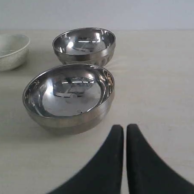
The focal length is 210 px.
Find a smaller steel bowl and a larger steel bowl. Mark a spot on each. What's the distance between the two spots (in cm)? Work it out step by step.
Smaller steel bowl: pixel (85, 45), depth: about 49.3 cm
Larger steel bowl: pixel (68, 96), depth: about 38.8 cm
Difference in the image plane: about 11.4 cm
Depth difference = 49.3 - 38.8 = 10.5 cm
Straight-line distance = sqrt(difference in the image plane^2 + depth difference^2) = sqrt(11.4^2 + 10.5^2) = 15.5 cm
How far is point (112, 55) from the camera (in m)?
0.46
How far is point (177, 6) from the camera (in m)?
0.61
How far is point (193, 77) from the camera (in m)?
0.45
